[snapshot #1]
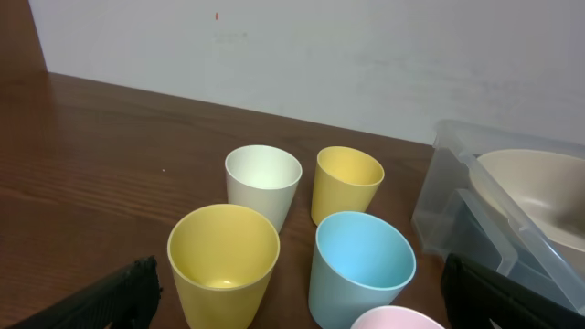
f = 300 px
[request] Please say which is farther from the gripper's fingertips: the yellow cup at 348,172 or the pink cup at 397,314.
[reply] the yellow cup
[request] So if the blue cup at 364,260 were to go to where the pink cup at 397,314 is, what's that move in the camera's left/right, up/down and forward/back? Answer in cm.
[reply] 0.7cm right, 1.5cm down, 6.9cm back
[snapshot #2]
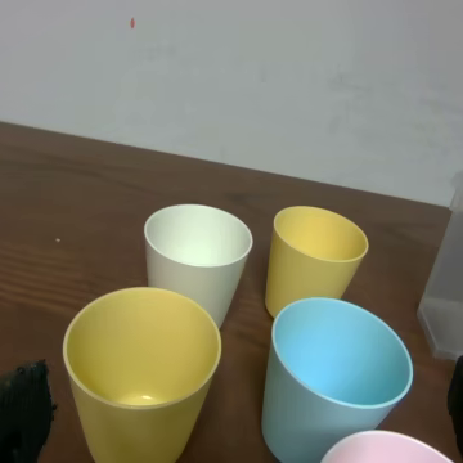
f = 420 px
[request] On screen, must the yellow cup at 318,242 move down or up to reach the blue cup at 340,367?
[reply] down
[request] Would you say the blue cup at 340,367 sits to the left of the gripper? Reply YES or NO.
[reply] NO
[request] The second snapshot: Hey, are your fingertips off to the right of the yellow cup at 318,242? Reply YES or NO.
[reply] NO
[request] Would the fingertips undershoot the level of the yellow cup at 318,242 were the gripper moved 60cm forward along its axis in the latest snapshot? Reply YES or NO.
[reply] NO
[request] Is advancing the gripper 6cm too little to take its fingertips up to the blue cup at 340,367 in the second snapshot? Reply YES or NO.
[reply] YES
